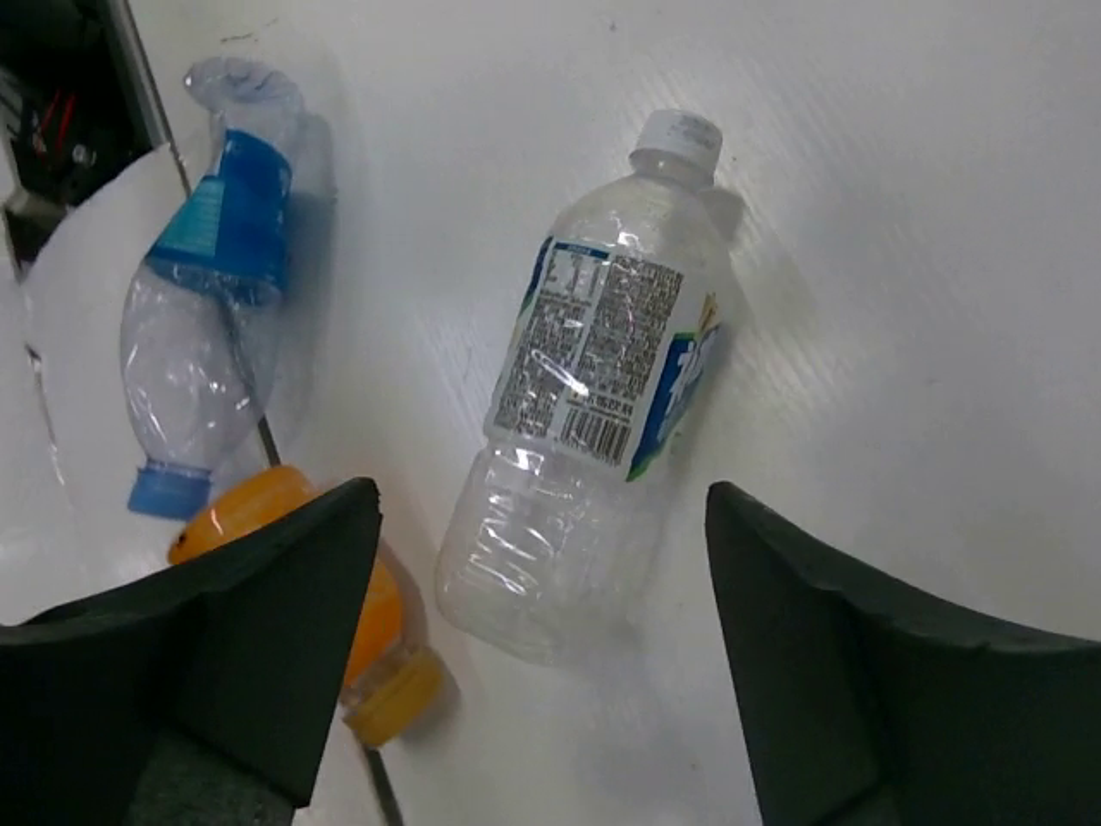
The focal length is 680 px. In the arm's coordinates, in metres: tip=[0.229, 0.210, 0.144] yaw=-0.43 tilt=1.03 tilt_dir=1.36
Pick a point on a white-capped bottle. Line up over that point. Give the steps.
White-capped bottle: at (559, 511)
Where the gripper would land: (631, 493)
Error right in the picture ≈ -0.023 m
Error up in the picture ≈ -0.006 m
Picture right, in the arm's axes = (cos(yaw), sin(yaw)) = (cos(-0.43), sin(-0.43)) = (0.909, -0.417)
Picture up, in the arm's axes = (-sin(yaw), cos(yaw)) = (0.417, 0.909)
Move = error right · picture right + error up · picture up = -0.023 · (0.909, -0.417) + (-0.006) · (0.417, 0.909) = (-0.023, 0.004) m
Goal = tip + move = (0.229, 0.210) + (-0.023, 0.004) = (0.206, 0.214) m
Length of the move = √((-0.023)² + 0.004²) = 0.023 m
Lined up before moving (within 0.02 m)? 0.023 ≥ 0.02, so no
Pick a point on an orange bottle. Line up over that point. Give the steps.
Orange bottle: at (391, 675)
Where the gripper would land: (631, 493)
Error right in the picture ≈ -0.107 m
Error up in the picture ≈ -0.073 m
Picture right, in the arm's axes = (cos(yaw), sin(yaw)) = (cos(-0.43), sin(-0.43)) = (0.909, -0.417)
Picture up, in the arm's axes = (-sin(yaw), cos(yaw)) = (0.417, 0.909)
Move = error right · picture right + error up · picture up = -0.107 · (0.909, -0.417) + (-0.073) · (0.417, 0.909) = (-0.128, -0.022) m
Goal = tip + move = (0.229, 0.210) + (-0.128, -0.022) = (0.101, 0.188) m
Length of the move = √((-0.128)² + (-0.022)²) = 0.130 m
Lined up before moving (within 0.02 m)? 0.130 ≥ 0.02, so no
